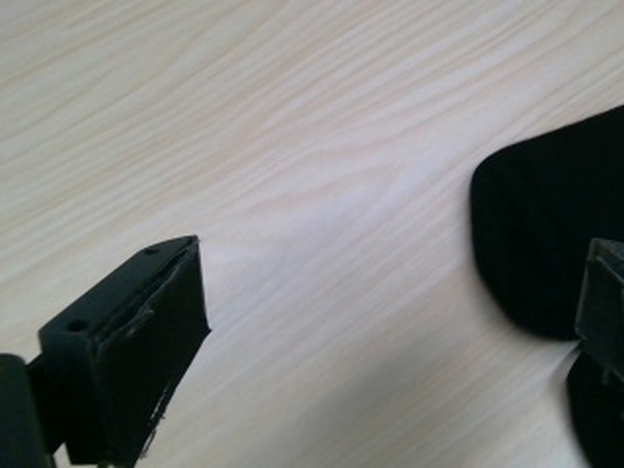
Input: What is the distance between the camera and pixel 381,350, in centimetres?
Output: 15.8 centimetres
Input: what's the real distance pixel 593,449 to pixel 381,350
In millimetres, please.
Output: 77 millimetres
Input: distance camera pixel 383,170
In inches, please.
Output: 7.3 inches
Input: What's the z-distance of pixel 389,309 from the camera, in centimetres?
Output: 16.3 centimetres
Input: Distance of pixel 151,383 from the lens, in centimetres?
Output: 7.7 centimetres
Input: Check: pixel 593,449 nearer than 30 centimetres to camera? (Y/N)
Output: Y
